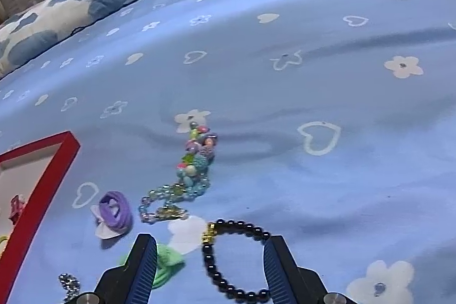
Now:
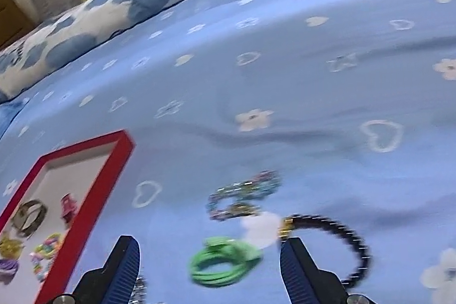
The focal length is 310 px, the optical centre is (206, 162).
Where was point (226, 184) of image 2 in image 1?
[158, 186]
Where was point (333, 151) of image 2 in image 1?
[266, 153]
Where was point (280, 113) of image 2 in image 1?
[218, 114]
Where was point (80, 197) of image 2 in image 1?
[26, 199]
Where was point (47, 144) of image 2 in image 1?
[3, 144]
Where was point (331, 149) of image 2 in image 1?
[264, 152]
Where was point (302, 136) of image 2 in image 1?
[237, 137]
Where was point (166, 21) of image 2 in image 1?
[124, 18]
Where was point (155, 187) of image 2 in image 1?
[94, 188]
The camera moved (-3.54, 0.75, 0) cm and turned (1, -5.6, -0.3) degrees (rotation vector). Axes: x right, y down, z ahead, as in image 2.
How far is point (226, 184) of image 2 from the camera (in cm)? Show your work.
In image 1: (158, 186)
Lens distortion: small
Corrected for the turn = (158, 186) rotated by (-1, 5.6, 0.3) degrees = (188, 191)
Shift in x = 188 - 226 = -38 px
Pixels from centre = 188 - 206 = -18 px
Depth = (focal length × move right - pixels from centre × move ahead) / shift = (310 × (-3.54) - (-18) × 0) / (-38) = (-1097.4 - 0) / (-38) = -1097.4 / (-38) = 28.9 cm
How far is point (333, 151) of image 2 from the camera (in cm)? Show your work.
In image 1: (266, 153)
Lens distortion: too large to triangulate
Depth ≈ 25.8 cm
